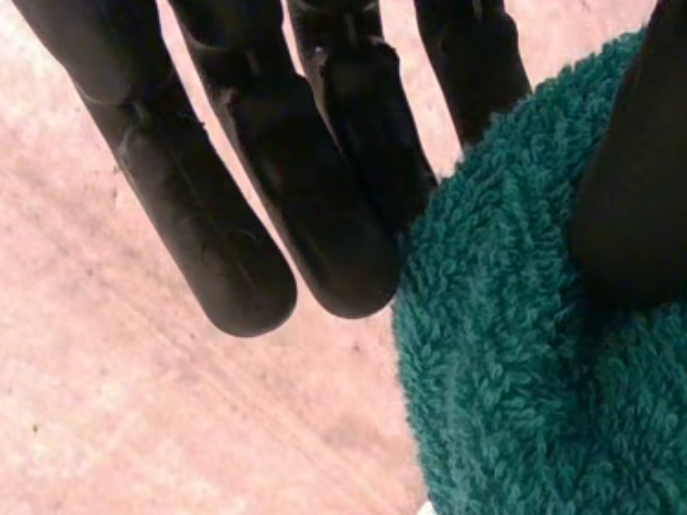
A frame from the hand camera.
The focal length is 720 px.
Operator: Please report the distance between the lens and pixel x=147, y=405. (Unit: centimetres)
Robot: 65.1 centimetres
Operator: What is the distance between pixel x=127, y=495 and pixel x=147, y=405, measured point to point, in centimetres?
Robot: 7.8 centimetres
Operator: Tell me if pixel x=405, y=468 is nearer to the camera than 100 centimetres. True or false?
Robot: true
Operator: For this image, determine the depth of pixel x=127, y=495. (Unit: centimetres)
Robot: 63.0 centimetres
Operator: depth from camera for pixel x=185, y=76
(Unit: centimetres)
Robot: 73.2 centimetres
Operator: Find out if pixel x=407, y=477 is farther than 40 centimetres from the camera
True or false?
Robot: true
